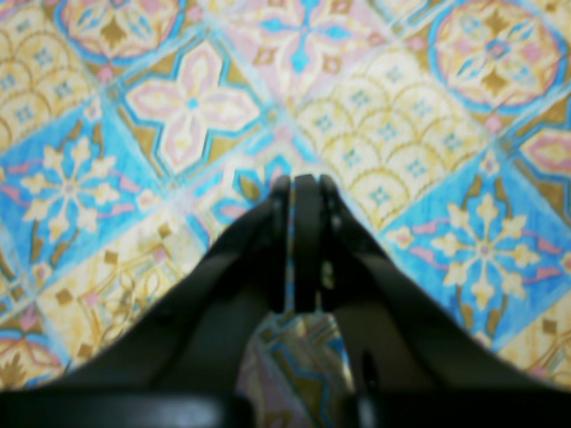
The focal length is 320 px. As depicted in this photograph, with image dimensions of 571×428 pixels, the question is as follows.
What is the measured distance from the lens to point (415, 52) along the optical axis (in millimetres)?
200

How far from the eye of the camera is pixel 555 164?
0.180 meters

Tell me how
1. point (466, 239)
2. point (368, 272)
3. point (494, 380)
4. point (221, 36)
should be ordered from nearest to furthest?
point (494, 380)
point (368, 272)
point (466, 239)
point (221, 36)

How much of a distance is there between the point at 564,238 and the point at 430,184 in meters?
0.080

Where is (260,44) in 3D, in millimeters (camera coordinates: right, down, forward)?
(-16, -108, 209)

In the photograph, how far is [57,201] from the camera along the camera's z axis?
0.654 ft

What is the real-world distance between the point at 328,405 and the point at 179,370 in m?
0.140

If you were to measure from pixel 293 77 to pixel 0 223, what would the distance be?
7.73 inches

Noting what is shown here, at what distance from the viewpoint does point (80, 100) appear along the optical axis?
0.693ft

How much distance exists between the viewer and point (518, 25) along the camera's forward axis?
0.647 ft

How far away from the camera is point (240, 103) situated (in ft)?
0.662

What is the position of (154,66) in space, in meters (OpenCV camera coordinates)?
(-0.083, -0.094, 0.212)

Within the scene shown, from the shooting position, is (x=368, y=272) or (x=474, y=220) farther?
(x=474, y=220)

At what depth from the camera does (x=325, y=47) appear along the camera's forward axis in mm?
205

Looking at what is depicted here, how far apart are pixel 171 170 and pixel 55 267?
0.280 feet

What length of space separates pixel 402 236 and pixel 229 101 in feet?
0.432

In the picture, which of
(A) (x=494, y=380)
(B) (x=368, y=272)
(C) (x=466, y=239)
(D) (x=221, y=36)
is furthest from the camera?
(D) (x=221, y=36)

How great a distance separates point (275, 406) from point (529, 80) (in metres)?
0.241

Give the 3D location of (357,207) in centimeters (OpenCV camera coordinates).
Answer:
(4.1, -0.4, 18.4)

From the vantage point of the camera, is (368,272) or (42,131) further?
(42,131)

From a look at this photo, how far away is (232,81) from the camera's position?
0.674 feet

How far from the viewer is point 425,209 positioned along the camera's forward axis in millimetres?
181

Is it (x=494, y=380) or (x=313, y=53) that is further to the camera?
(x=313, y=53)
